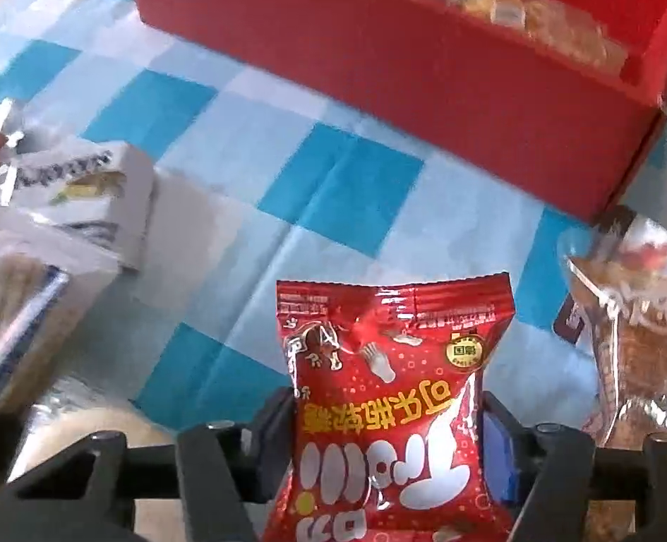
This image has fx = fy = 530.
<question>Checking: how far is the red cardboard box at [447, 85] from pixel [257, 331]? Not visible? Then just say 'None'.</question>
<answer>Roughly 12.0 cm</answer>
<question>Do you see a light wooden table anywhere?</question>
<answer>No</answer>
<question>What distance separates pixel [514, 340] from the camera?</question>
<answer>Roughly 18.7 cm</answer>
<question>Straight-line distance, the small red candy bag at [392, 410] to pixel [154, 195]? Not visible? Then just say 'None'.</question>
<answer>Roughly 14.7 cm</answer>
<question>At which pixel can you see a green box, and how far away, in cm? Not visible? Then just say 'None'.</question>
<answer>None</answer>
